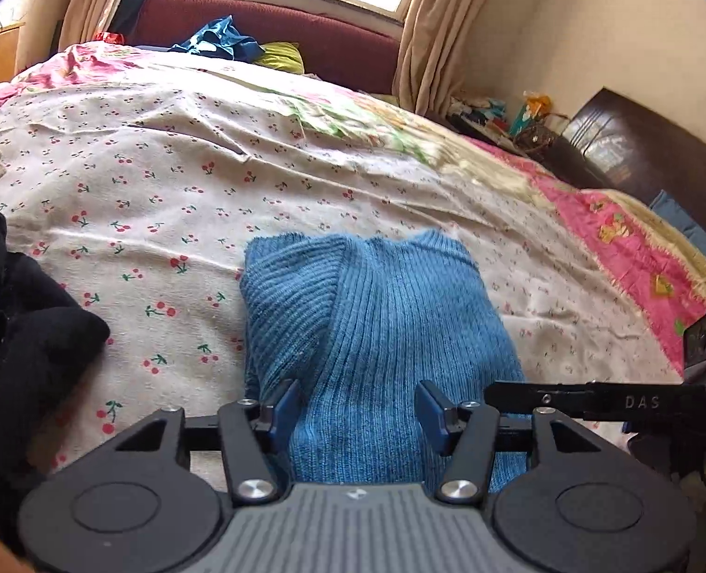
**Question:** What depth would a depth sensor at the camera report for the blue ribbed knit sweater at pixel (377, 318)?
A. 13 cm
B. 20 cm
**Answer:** B

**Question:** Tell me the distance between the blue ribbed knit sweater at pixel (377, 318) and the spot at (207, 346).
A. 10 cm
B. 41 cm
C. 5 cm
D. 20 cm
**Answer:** A

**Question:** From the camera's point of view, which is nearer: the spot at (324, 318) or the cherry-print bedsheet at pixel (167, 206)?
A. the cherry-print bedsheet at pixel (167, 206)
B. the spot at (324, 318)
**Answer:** B

